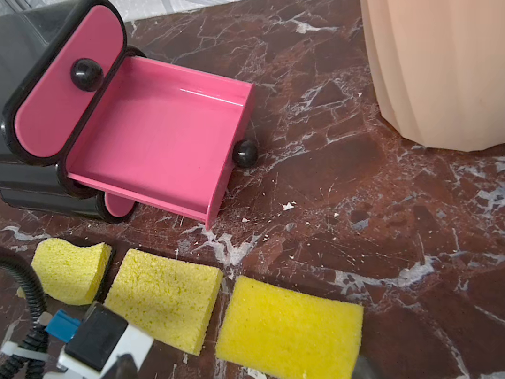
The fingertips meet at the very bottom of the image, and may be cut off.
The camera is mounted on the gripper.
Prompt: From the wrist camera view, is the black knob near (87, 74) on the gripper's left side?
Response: Yes

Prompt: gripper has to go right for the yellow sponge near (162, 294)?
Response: No

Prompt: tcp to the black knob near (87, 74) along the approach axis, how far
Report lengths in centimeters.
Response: 26.1 cm

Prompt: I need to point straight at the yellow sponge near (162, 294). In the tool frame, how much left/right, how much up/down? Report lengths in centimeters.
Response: 8.4 cm to the left / 15.0 cm down

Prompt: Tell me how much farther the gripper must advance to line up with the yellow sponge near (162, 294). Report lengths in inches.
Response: 7.3 in

